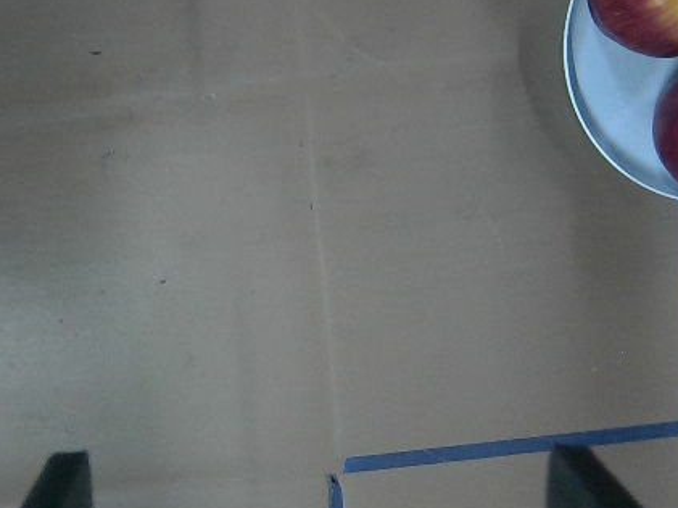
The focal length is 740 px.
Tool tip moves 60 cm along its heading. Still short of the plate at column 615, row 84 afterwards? No.
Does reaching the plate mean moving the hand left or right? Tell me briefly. Easy: right.
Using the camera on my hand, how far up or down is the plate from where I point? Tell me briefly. I'd say 9.8 cm up.
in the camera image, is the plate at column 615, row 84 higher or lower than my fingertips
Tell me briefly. The plate at column 615, row 84 is higher in the camera image.
